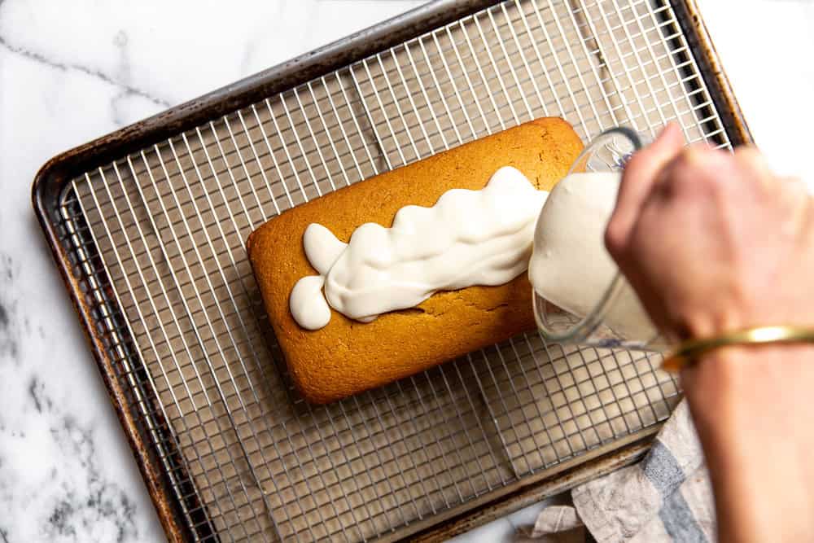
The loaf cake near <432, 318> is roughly 127 millimeters across.
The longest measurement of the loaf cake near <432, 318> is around 227 millimeters.
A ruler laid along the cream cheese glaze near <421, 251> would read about 167 millimeters.
